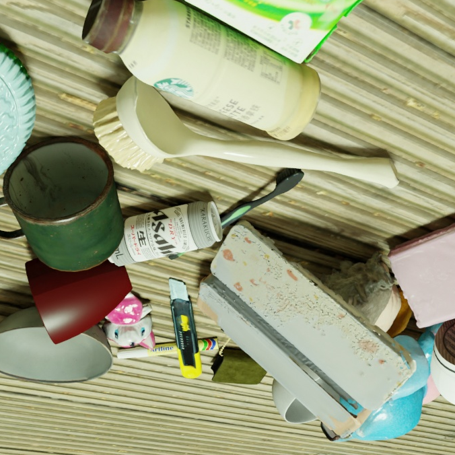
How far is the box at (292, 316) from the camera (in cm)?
61.9
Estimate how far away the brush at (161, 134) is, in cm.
49.7
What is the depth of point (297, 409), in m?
0.79
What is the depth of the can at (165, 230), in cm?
57.9
